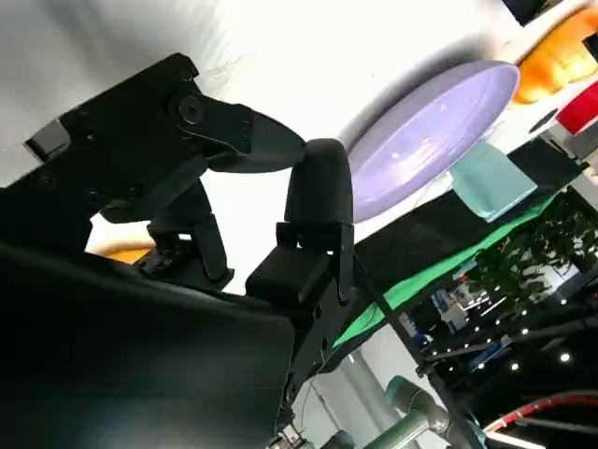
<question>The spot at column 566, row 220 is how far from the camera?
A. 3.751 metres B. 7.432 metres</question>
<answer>A</answer>
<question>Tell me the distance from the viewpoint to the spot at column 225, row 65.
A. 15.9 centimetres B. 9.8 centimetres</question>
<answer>A</answer>
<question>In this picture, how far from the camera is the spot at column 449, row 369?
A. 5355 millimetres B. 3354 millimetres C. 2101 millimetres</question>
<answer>A</answer>
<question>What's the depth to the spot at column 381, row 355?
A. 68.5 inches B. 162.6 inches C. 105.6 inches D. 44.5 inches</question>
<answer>A</answer>
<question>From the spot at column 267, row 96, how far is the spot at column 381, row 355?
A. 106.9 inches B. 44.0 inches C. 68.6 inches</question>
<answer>C</answer>
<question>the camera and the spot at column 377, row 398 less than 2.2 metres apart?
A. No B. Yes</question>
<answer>B</answer>
